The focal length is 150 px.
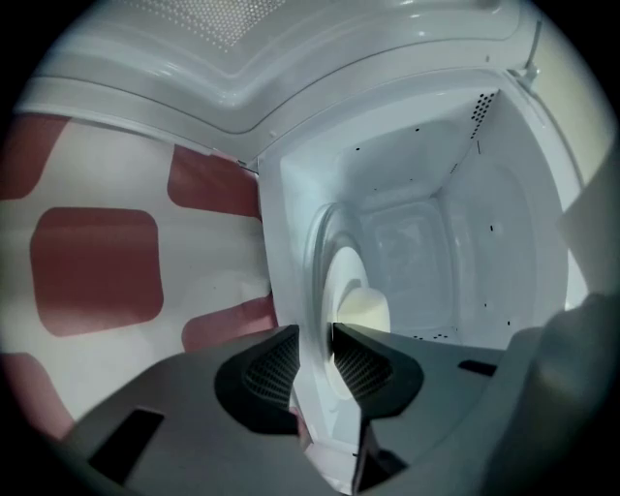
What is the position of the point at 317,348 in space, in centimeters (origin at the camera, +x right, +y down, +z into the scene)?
(0.4, 8.1, 11.2)

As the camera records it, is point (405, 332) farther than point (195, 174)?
Yes

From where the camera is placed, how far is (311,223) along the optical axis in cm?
12.7

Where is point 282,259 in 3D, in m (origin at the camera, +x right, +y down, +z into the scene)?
(-0.022, 0.005, 0.108)

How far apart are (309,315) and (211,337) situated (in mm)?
74

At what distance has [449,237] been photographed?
0.223 meters

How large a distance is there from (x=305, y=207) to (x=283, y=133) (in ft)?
0.203

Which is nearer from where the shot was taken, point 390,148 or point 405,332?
point 390,148

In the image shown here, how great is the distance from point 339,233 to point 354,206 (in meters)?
0.119

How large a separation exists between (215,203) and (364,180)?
0.626 ft

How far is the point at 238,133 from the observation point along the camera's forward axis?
0.252 feet

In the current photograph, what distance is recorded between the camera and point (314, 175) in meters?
0.138

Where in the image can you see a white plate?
[344, 290]

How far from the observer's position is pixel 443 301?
23.5 cm

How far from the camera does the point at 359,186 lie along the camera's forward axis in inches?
8.14

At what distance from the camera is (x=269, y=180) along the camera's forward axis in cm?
11.2

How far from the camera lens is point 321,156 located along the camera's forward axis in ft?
0.364

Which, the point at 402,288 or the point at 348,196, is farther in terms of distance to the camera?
the point at 402,288
